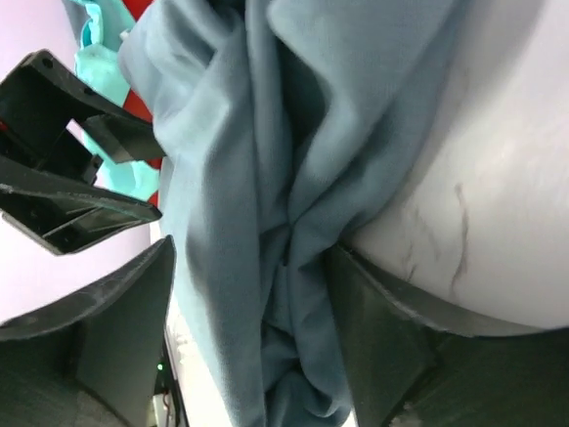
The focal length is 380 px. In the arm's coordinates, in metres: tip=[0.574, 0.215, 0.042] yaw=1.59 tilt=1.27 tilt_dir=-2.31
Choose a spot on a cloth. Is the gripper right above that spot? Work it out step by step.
Cloth: at (98, 14)
Spot straight below the gripper: (249, 246)
Gap right in the picture ≈ -0.348 m
Gap up in the picture ≈ 0.180 m
Picture right, in the arm's axes = (cos(yaw), sin(yaw)) = (cos(1.59), sin(1.59)) = (-0.019, 1.000)
Picture up, in the arm's axes = (-sin(yaw), cos(yaw)) = (-1.000, -0.019)
Move = gap right · picture right + gap up · picture up = -0.348 · (-0.019, 1.000) + 0.180 · (-1.000, -0.019) = (-0.173, -0.351) m
New position = tip + move = (0.574, 0.215) + (-0.173, -0.351) = (0.401, -0.136) m
Length of the move = √((-0.173)² + (-0.351)²) = 0.391 m
Lined up (within 0.02 m)? 0.391 ≥ 0.02, so no
